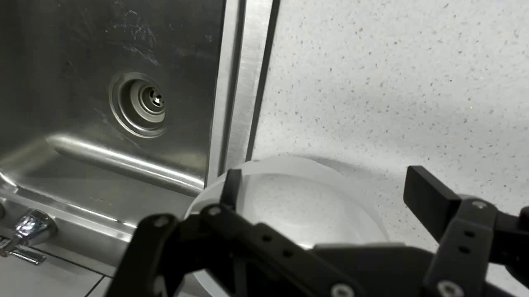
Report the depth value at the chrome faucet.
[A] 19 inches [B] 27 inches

A

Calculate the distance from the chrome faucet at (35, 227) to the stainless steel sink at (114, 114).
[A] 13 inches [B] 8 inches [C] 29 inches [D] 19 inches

B

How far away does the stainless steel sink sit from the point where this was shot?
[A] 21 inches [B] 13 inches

A

